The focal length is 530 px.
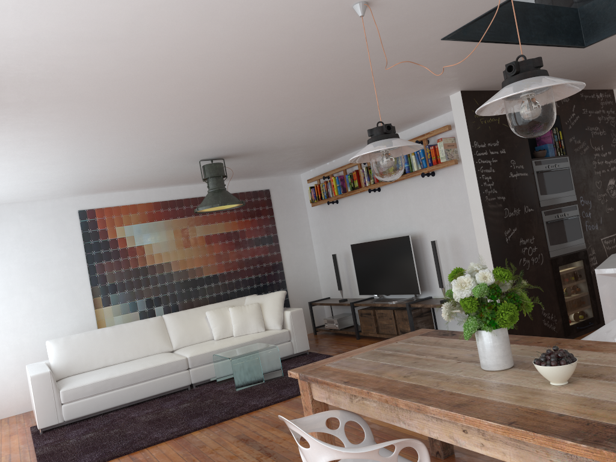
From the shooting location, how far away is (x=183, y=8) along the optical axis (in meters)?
2.38

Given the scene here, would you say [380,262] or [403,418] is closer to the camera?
[403,418]

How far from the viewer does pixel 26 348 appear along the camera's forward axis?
641 cm

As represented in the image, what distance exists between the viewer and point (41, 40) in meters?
2.45

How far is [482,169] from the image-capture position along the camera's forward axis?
16.0 feet

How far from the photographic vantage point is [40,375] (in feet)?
17.0

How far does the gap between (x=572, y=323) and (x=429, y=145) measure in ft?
7.61

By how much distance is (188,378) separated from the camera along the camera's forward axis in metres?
5.89

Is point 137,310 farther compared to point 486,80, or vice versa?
point 137,310

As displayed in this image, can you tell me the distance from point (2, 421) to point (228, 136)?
424 centimetres

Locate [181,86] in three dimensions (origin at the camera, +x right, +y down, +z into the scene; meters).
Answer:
(-0.81, -0.92, 3.41)

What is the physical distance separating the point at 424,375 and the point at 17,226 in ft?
19.3

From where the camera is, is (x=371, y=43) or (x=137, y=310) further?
(x=137, y=310)

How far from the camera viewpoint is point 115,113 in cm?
372

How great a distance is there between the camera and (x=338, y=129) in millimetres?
5610

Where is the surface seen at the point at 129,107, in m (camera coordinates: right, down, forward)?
(-1.22, -0.84, 3.65)

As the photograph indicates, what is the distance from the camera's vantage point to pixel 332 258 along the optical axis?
811cm

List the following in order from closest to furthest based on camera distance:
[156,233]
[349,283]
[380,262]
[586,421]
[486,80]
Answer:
[586,421]
[486,80]
[380,262]
[156,233]
[349,283]

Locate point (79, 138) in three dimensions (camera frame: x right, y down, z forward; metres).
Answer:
(-1.79, -0.73, 4.17)

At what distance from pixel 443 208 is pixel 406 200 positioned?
619mm

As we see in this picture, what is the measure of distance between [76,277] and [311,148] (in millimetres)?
3397

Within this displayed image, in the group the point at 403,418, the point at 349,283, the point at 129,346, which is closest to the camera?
the point at 403,418

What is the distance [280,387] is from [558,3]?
4.12m
